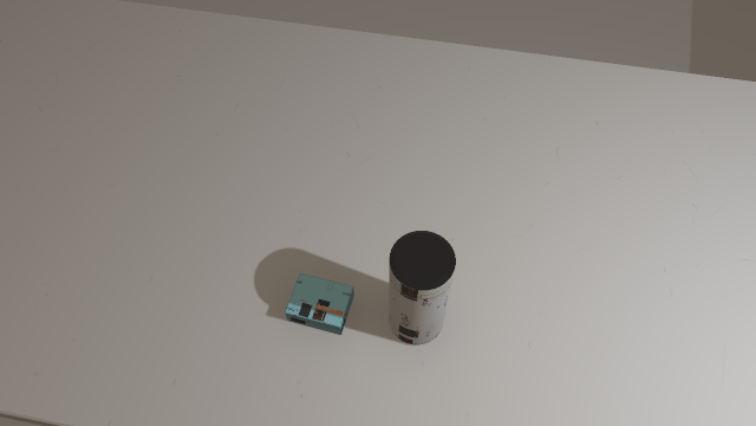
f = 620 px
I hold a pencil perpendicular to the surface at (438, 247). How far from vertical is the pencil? 1°
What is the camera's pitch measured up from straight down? 31°
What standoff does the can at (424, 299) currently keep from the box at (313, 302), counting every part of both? 3.9 cm
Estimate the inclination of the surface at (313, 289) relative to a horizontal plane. 0°
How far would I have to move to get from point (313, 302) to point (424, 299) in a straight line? 13.8 cm
